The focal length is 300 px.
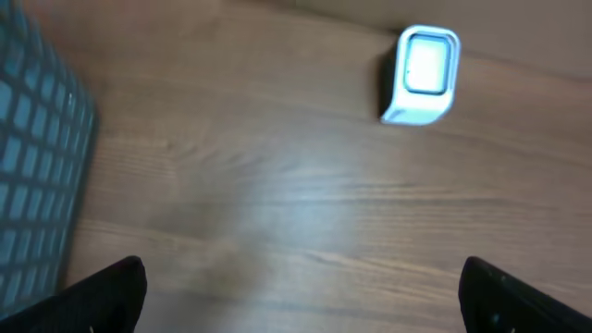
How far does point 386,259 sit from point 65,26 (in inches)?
22.54

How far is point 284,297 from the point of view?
0.405m

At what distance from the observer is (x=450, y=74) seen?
1.403ft

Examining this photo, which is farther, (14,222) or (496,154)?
(496,154)

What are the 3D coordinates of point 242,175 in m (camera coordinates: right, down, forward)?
(-0.077, 0.012, 0.427)

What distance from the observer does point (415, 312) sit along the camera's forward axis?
0.431m

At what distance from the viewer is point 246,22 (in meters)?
0.474

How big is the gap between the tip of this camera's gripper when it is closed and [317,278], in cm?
34.6

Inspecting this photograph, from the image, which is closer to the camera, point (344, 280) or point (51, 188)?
point (51, 188)

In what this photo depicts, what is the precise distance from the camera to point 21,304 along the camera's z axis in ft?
0.888

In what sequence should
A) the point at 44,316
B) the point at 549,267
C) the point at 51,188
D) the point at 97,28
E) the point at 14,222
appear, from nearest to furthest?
the point at 44,316 < the point at 14,222 < the point at 51,188 < the point at 97,28 < the point at 549,267

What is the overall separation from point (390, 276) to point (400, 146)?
19.8cm

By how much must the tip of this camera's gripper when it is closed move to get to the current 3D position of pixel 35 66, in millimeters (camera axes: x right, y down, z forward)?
(-219, -119, 155)

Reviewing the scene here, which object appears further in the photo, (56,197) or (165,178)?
(165,178)

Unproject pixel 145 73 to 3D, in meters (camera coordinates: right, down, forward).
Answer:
(-0.219, -0.136, 0.433)

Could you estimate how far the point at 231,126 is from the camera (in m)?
0.439

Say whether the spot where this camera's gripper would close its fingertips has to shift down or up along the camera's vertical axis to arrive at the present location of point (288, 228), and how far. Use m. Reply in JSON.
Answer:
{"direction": "down", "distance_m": 0.053}

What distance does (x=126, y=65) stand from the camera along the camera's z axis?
16.93 inches

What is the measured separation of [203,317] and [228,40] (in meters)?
0.398

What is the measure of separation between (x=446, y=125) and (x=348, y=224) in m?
0.239

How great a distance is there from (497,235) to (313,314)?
0.319 meters

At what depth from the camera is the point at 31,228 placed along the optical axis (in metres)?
0.269

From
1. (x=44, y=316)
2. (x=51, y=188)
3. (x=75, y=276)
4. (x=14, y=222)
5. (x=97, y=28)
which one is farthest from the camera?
(x=97, y=28)

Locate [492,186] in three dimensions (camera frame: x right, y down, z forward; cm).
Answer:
(32.2, 3.2, 49.1)

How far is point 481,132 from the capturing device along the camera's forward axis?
0.508 m

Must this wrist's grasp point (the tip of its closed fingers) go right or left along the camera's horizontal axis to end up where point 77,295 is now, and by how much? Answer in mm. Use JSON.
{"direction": "left", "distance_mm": 49}

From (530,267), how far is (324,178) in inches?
14.30
